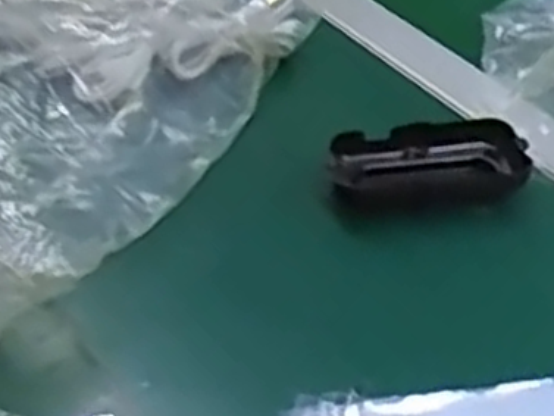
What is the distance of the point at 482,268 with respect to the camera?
2.140 feet

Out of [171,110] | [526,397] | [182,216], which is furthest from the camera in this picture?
[171,110]

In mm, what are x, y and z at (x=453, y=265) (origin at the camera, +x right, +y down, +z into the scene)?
(104, 34, 652)

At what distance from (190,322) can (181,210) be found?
70mm

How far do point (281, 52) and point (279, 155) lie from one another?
0.347 ft

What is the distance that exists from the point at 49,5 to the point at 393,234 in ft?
0.821

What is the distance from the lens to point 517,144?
2.065 feet

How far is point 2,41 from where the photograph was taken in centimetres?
65.7

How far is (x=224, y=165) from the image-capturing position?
25.16 inches

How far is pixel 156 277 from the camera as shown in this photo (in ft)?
2.004

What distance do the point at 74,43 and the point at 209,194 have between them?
0.135 meters

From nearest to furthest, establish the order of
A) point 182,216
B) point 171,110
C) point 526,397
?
1. point 526,397
2. point 182,216
3. point 171,110

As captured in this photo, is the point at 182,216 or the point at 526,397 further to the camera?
the point at 182,216

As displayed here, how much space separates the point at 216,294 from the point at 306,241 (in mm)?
61

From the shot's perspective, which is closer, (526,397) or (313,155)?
(526,397)

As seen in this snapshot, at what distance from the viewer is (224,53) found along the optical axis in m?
0.718

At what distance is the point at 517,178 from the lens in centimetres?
62.9

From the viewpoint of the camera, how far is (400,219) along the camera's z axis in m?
0.637

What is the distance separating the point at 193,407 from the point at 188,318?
6.2cm

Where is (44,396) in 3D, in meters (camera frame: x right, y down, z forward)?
(-0.120, 0.097, 0.553)

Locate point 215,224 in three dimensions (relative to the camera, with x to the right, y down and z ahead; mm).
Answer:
(-35, 9, 617)

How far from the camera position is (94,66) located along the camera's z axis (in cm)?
69.5
